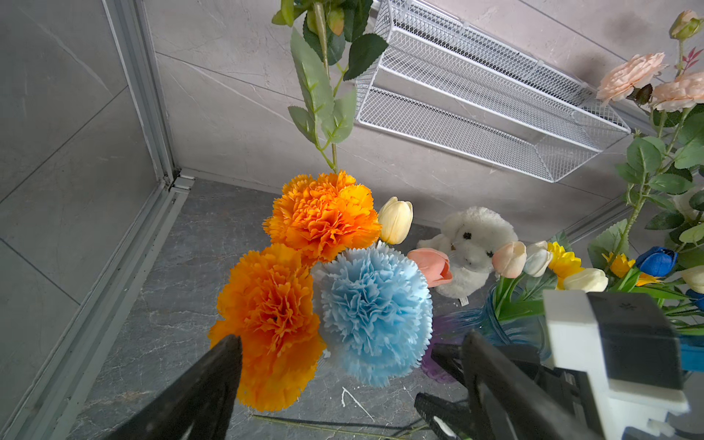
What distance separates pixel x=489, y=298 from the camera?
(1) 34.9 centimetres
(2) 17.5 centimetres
(1)

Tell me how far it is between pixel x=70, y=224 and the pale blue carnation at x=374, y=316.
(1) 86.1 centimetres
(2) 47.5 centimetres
(2)

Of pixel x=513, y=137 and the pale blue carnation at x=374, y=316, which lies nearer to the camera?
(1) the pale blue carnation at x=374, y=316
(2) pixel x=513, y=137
(1)

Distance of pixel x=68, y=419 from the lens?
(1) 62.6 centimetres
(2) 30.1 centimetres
(2)

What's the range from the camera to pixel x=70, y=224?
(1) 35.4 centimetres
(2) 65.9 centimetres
(1)

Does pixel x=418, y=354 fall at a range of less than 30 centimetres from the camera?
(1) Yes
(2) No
(1)

